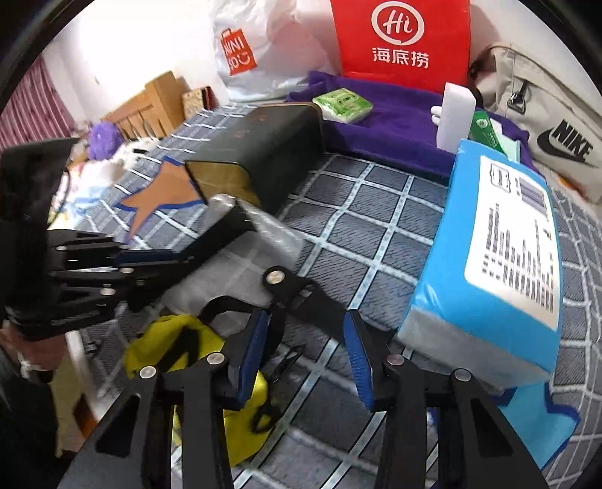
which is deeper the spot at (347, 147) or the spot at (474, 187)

the spot at (347, 147)

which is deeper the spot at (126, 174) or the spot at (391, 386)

the spot at (126, 174)

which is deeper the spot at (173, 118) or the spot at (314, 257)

the spot at (173, 118)

